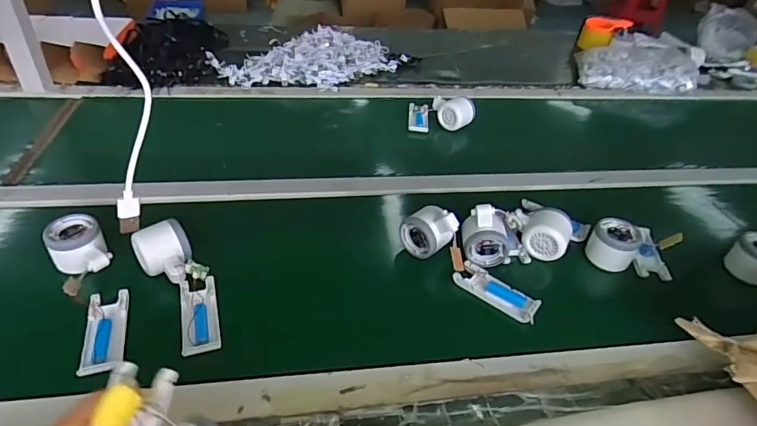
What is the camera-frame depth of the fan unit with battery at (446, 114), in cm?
93.2
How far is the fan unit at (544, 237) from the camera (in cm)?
64.3
